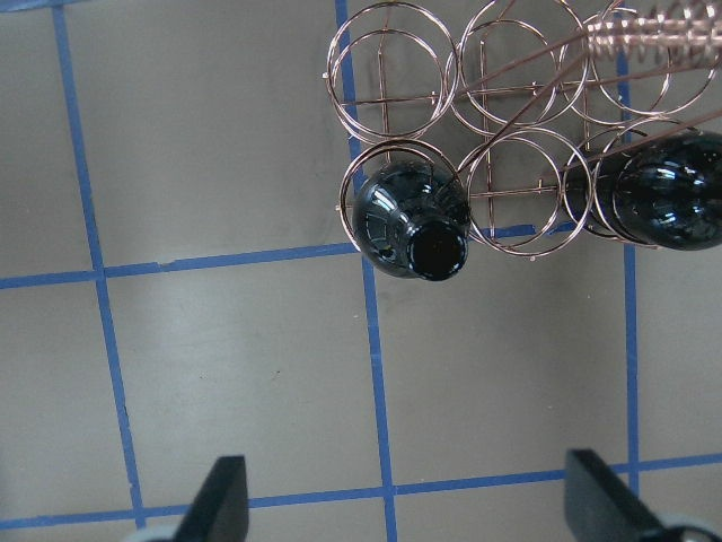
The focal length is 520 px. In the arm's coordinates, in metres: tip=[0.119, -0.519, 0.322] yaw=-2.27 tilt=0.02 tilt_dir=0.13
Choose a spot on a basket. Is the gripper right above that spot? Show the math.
Basket: pixel (508, 215)
Where the gripper would land: (381, 305)
Error right in the picture ≈ 0.114 m
Error up in the picture ≈ 0.080 m
Picture right, in the arm's axes = (cos(yaw), sin(yaw)) = (cos(-2.27), sin(-2.27)) = (-0.644, -0.765)
Picture up, in the arm's axes = (-sin(yaw), cos(yaw)) = (0.765, -0.644)
Move = error right * picture right + error up * picture up = 0.114 * (-0.644, -0.765) + 0.080 * (0.765, -0.644) = (-0.012, -0.139) m
Target = tip + move = (0.119, -0.519) + (-0.012, -0.139) = (0.107, -0.658) m
Length of the move = sqrt((-0.012)^2 + (-0.139)^2) = 0.140 m
Lined up (within 0.02 m)? 0.140 >= 0.02, so no
